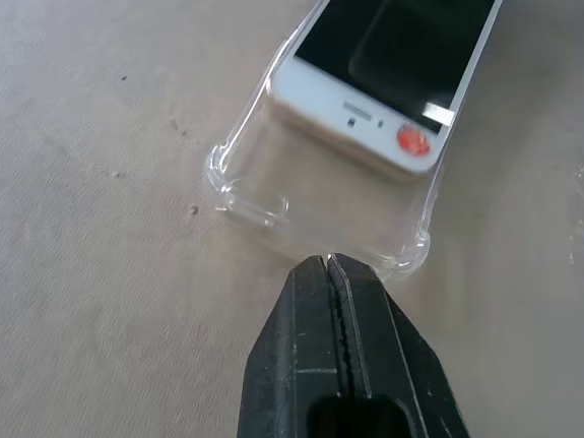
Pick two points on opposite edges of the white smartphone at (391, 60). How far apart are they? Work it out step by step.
True size: about 5.4 cm
Edge pixels: (306, 26), (465, 90)
Apparent size = sqrt((465 - 306)^2 + (90 - 26)^2) = 171 px
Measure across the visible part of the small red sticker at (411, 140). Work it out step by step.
True size: about 1.1 cm
Edge pixels: (400, 129), (426, 154)
Apparent size = sqrt((426 - 400)^2 + (154 - 129)^2) = 36 px
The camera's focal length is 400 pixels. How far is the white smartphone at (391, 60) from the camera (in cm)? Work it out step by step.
Distance = focal length * true size / apparent size = 400 * 5.4 / 171 = 12.6 cm
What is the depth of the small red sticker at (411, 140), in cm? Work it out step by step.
Distance = focal length * true size / apparent size = 400 * 1.1 / 36 = 12.2 cm
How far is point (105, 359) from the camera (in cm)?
9.4
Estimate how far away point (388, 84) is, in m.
0.122
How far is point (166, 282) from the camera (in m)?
0.103
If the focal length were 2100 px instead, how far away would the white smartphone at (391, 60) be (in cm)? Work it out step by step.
Distance = focal length * true size / apparent size = 2100 * 5.4 / 171 = 66.3 cm
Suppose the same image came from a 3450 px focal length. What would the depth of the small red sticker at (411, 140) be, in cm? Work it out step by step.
Distance = focal length * true size / apparent size = 3450 * 1.1 / 36 = 105.4 cm
